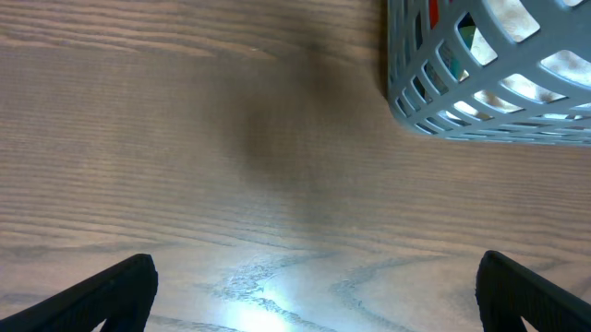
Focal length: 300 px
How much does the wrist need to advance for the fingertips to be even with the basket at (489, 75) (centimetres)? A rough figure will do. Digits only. 7
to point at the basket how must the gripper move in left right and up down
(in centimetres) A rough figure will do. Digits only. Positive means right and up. [9, 5]
